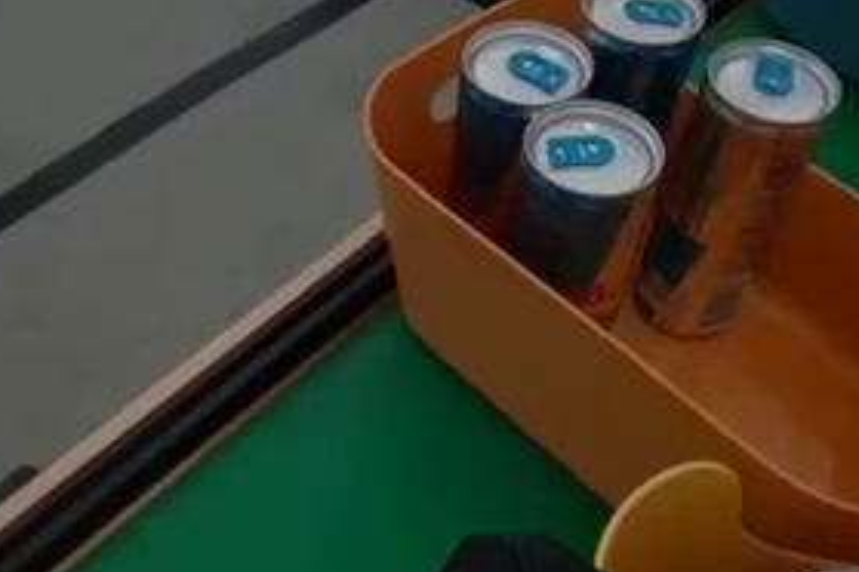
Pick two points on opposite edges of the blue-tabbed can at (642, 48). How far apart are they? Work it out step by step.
True size ≈ 4.6 cm
Edges: (585, 29), (690, 64)
Apparent size = √((690 - 585)² + (64 - 29)²) = 111 px
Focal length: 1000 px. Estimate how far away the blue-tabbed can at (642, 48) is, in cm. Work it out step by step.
Distance from the camera = focal length · true size / apparent size = 1000 · 4.6 / 111 = 41.4 cm
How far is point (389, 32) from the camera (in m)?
2.011
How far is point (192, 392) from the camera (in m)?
0.450
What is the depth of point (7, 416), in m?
1.452
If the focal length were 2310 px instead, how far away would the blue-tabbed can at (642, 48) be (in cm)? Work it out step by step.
Distance from the camera = focal length · true size / apparent size = 2310 · 4.6 / 111 = 95.7 cm
